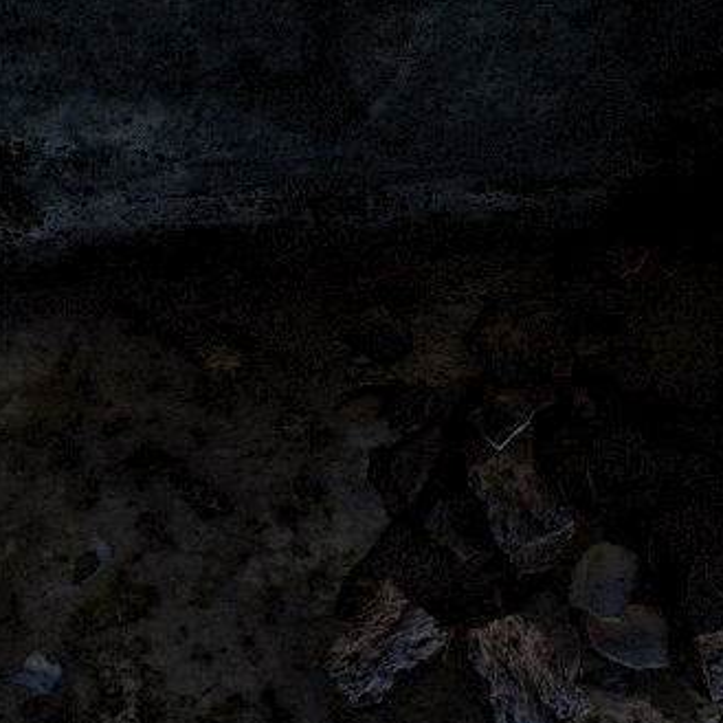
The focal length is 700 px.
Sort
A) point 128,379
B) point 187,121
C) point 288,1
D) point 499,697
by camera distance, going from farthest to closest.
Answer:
point 128,379, point 187,121, point 288,1, point 499,697

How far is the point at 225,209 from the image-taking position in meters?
3.27

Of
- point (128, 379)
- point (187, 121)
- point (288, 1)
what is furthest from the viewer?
point (128, 379)

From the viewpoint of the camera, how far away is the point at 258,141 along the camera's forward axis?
299cm

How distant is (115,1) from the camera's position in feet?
8.42

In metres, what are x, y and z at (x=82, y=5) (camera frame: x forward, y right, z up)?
(2.58, -0.97, 1.25)

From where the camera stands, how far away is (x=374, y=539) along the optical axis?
2.56 meters

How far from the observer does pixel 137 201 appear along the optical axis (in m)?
3.24

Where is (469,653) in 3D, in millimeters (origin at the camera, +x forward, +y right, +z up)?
(2172, 344, -918)

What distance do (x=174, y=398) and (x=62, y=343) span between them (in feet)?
2.33

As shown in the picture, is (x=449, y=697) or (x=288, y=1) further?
(x=288, y=1)

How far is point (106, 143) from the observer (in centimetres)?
302

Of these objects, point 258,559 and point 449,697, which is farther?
point 258,559

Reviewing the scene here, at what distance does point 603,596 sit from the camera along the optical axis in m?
2.16

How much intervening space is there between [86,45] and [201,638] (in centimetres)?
217

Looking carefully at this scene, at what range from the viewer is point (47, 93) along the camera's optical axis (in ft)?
9.35

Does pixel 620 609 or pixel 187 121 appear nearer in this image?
pixel 620 609

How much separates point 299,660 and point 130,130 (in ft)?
7.08

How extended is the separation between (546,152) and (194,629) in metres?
2.34

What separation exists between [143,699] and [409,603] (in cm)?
91

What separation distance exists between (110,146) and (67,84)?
284mm

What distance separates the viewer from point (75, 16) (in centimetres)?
261

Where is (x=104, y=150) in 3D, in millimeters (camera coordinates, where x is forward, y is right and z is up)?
(3041, -1061, 877)
